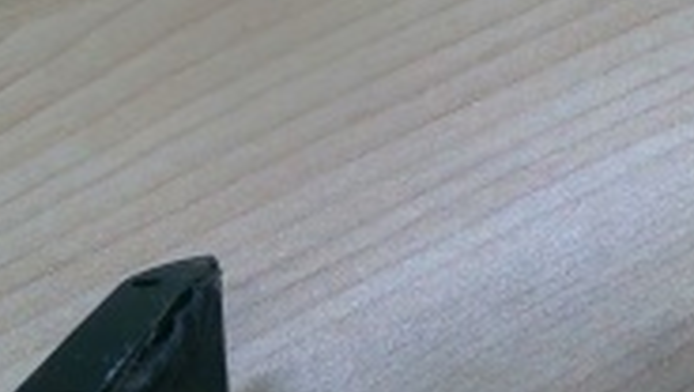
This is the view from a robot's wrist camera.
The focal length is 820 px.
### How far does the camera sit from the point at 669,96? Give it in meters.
The depth is 0.133 m.

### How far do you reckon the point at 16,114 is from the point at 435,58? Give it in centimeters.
Roughly 7.0 cm in a straight line.

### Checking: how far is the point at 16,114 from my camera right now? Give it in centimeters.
It's 14.1 cm away.

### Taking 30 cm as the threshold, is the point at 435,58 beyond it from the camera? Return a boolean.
False

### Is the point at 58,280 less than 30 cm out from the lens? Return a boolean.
True

